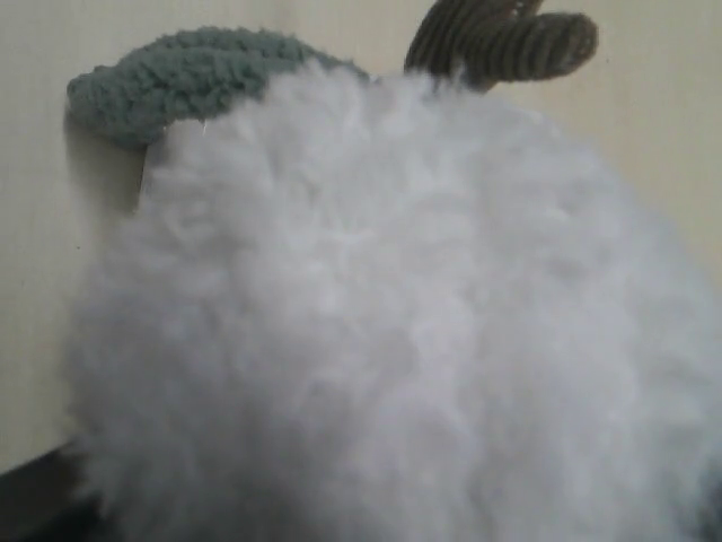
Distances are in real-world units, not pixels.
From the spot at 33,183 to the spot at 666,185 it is 37.6 cm.
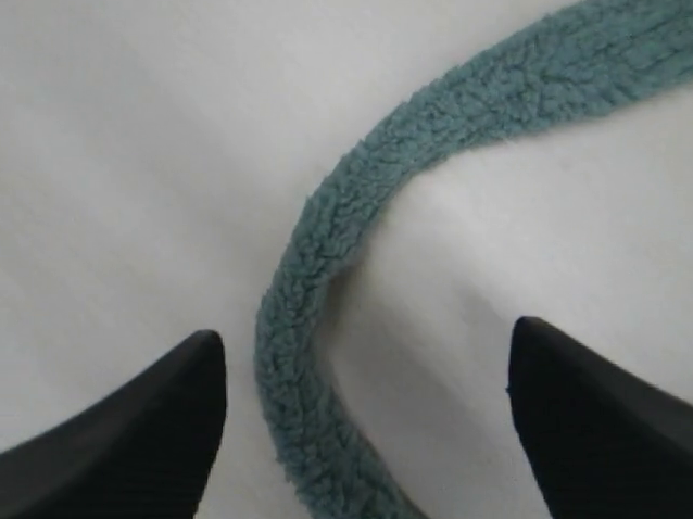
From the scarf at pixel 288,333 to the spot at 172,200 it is 6.4 cm.
